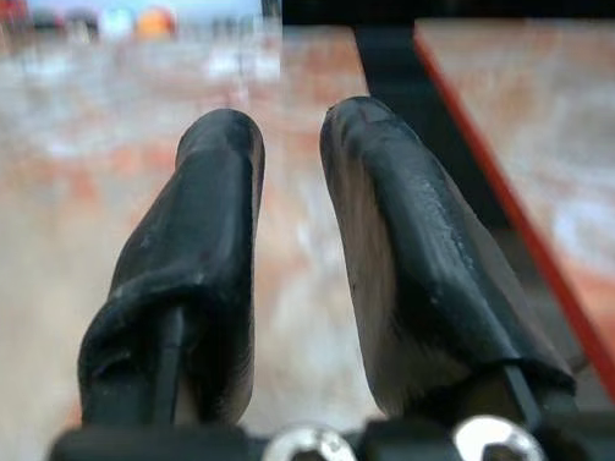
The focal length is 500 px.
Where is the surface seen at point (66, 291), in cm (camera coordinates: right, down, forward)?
(-15.0, 3.8, 30.3)

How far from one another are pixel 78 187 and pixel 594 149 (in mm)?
464

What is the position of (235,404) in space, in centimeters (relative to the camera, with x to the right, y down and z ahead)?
(-1.2, 2.8, 8.1)

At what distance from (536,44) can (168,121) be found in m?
0.67

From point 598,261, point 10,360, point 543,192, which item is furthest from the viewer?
point 543,192

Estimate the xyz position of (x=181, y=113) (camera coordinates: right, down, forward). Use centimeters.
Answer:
(-15.0, -13.9, 57.3)

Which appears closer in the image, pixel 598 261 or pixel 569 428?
pixel 569 428

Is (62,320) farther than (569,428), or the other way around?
(62,320)

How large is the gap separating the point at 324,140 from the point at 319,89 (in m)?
0.58

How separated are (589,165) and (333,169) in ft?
1.33

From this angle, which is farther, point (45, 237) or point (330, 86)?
point (330, 86)

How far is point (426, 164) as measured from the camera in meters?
0.07

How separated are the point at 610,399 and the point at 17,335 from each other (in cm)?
31.0

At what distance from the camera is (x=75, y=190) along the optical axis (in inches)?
16.40

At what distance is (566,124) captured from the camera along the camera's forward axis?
51.7 centimetres

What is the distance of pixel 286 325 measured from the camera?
0.894 feet

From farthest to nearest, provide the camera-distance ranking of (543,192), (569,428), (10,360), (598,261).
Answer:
(543,192) → (598,261) → (10,360) → (569,428)

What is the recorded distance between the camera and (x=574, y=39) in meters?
0.88

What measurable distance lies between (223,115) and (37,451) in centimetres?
19.1

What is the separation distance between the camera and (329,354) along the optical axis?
0.25 metres

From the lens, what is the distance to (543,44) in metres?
0.86

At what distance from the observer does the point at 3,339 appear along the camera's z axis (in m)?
0.27

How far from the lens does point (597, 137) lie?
48.4 centimetres
